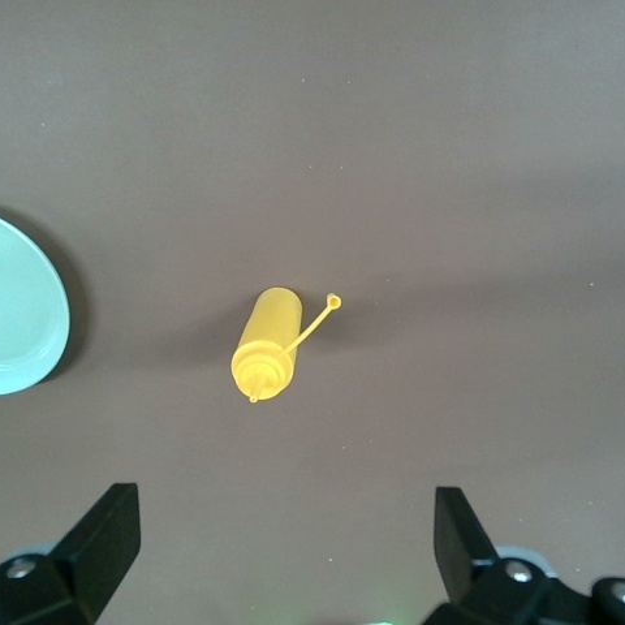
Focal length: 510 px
the mustard bottle at <266, 344> observed depth - 379 millimetres
sideways and up-down fingertip shift to the mustard bottle at <266, 344> - left 31 millimetres, then up 12 millimetres
